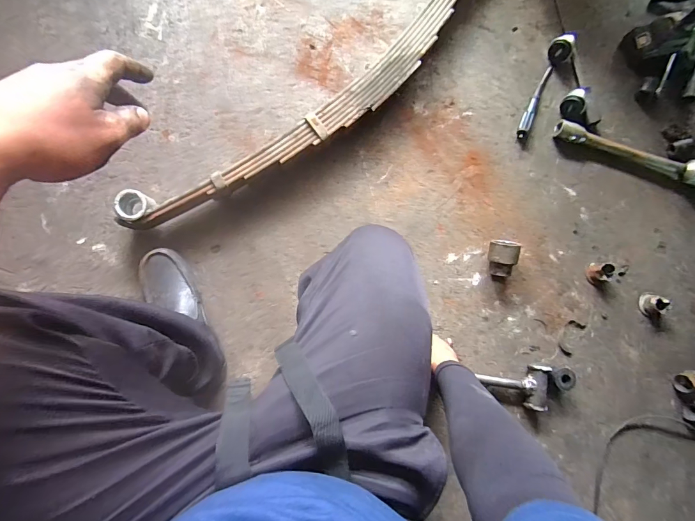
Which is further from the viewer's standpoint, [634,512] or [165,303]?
[634,512]

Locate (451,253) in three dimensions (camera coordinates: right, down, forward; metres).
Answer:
(0.237, -0.015, 0.831)

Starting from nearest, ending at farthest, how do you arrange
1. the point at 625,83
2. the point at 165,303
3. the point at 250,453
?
the point at 250,453 → the point at 165,303 → the point at 625,83

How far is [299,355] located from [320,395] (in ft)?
0.191

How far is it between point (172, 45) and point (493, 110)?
74.2cm

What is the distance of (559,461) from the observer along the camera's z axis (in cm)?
84.6

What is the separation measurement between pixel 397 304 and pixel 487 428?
0.605 ft

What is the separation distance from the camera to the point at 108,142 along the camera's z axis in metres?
0.283

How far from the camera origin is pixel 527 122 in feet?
2.810

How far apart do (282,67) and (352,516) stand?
84.7 cm

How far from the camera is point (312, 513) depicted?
0.317 metres

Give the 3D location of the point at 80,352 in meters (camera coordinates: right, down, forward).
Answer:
(-0.251, 0.087, 0.341)

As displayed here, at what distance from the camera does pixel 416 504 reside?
452 millimetres

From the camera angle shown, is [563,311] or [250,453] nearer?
[250,453]

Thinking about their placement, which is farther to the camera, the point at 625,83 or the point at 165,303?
the point at 625,83

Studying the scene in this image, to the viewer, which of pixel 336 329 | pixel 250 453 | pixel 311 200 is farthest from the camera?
pixel 311 200

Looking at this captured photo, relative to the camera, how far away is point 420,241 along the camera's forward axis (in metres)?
0.813

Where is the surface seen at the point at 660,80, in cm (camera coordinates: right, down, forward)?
(76.7, -44.3, 89.3)

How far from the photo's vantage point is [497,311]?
0.835m

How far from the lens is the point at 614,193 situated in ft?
2.906

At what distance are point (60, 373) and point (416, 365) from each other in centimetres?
38.9

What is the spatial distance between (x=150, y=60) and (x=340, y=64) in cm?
41.6

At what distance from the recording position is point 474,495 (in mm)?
389
